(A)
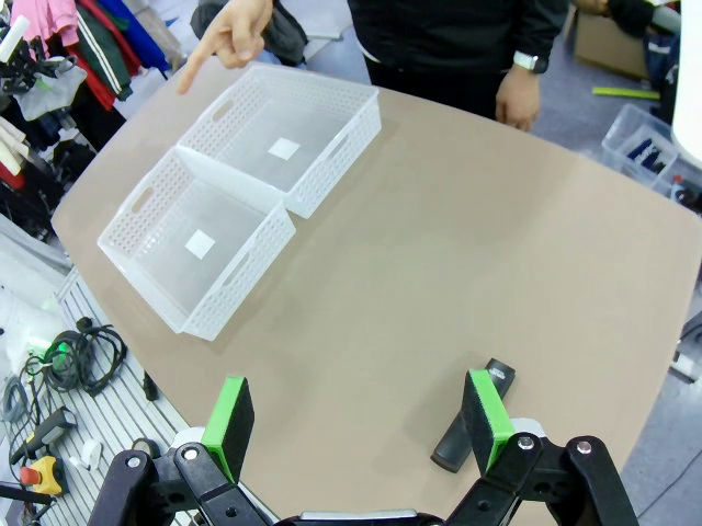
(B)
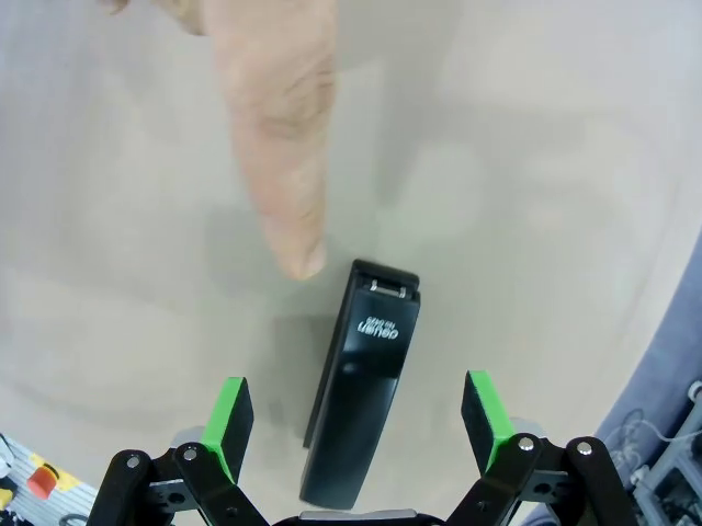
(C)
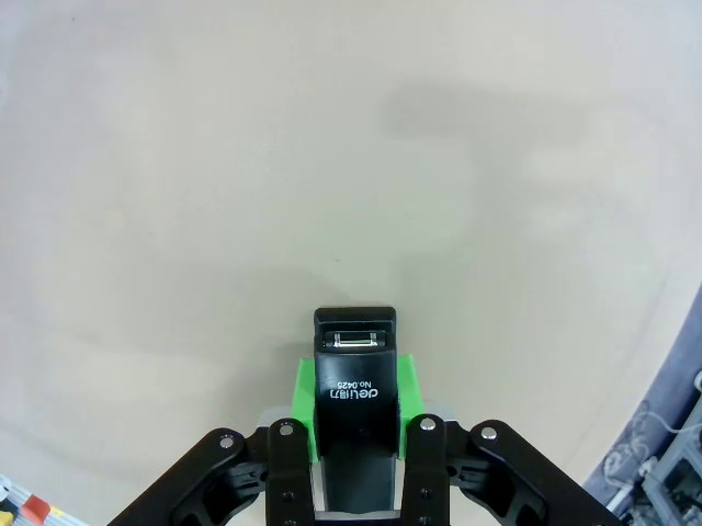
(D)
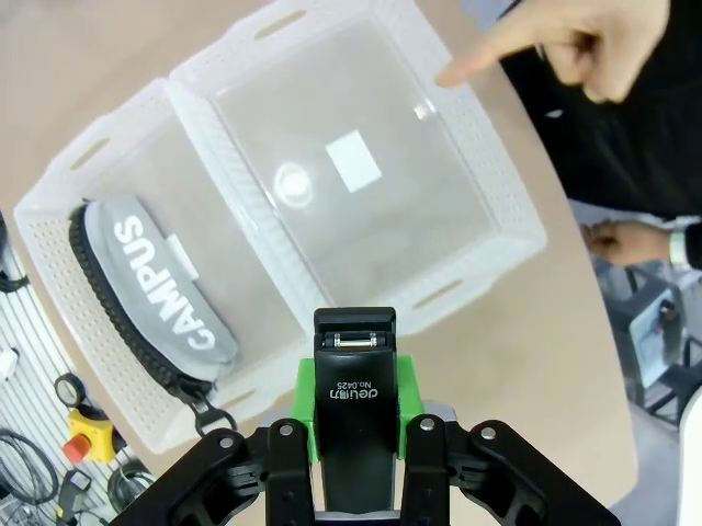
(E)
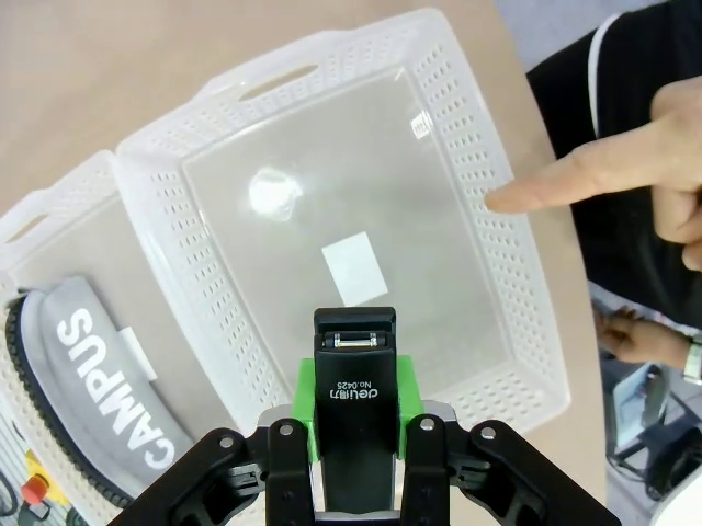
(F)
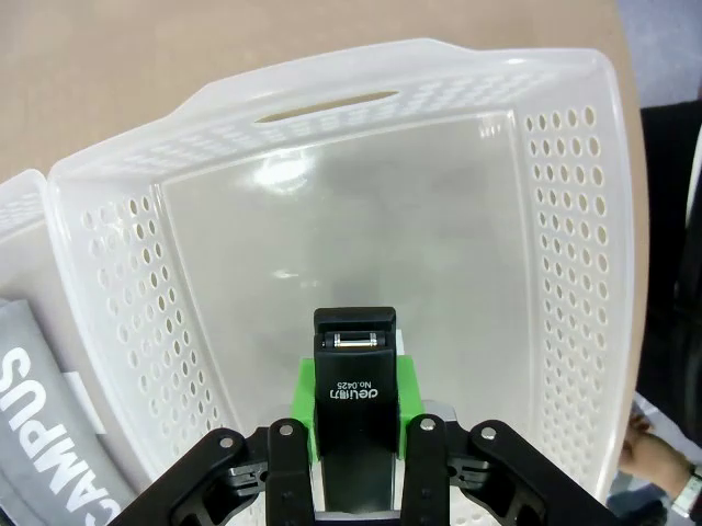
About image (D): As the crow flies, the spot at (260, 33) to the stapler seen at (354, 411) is 31.6 centimeters.
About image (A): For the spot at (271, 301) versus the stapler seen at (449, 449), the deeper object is the spot at (271, 301).
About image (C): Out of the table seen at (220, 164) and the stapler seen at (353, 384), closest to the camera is the stapler.
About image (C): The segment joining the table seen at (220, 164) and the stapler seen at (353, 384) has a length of 9.3 centimeters.
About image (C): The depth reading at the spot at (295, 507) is 7.7 centimeters.
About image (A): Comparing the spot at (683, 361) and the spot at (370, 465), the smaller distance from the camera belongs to the spot at (370, 465).
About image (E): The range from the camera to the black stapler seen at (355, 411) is 12.0 centimeters.
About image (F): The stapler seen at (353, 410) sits 12.0 centimeters from the camera.
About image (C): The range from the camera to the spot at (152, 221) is 15.0 centimeters.
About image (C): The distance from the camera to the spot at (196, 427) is 18.7 centimeters.
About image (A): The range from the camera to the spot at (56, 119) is 137.8 centimeters.
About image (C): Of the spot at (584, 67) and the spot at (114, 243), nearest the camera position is the spot at (584, 67).
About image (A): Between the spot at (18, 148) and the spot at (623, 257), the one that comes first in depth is the spot at (623, 257).
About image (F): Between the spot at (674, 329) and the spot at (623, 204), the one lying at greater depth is the spot at (674, 329).
